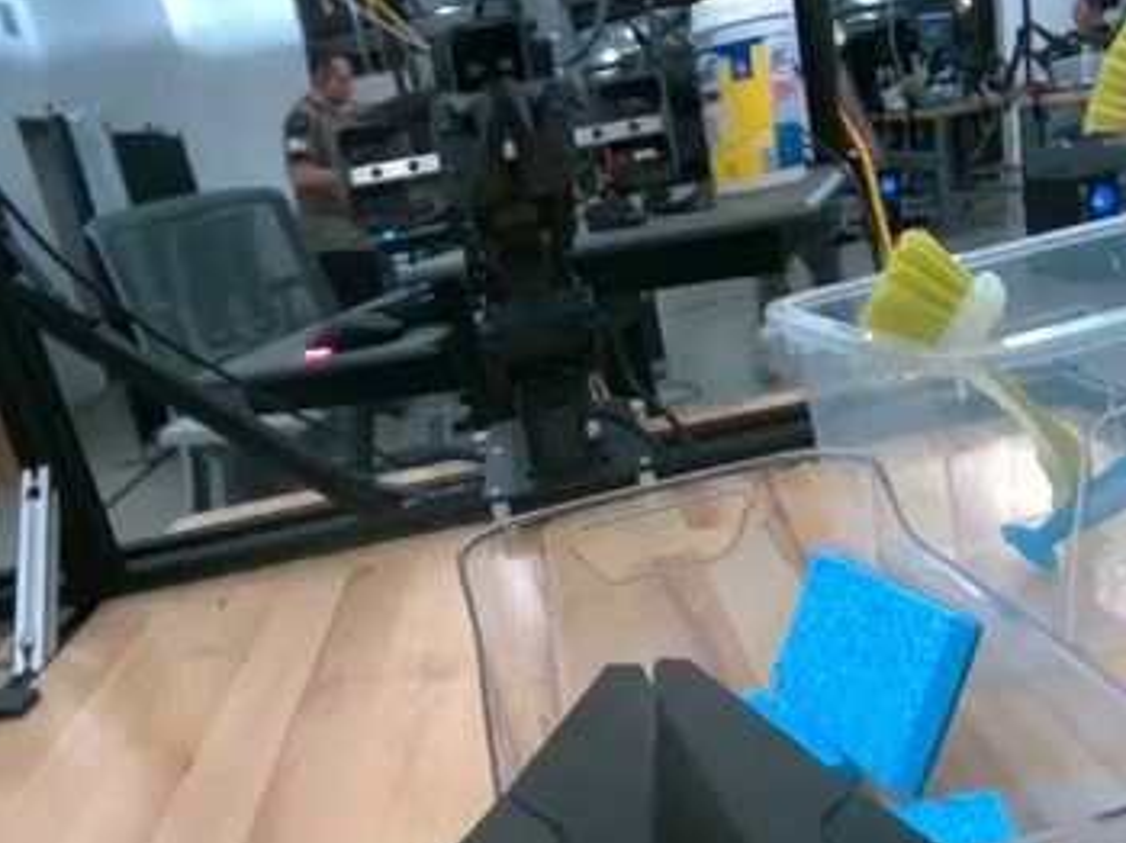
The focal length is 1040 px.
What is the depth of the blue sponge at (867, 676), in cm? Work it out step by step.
Physical span ≈ 6.1 cm
Edge pixels: (839, 747), (903, 589)
Apparent span = √((903 − 839)² + (747 − 589)²) = 170 px
Distance = focal length × physical span / apparent span = 1040 × 6.1 / 170 = 37.3 cm
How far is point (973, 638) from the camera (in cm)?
33.7
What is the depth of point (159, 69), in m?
5.308
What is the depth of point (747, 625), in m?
0.528
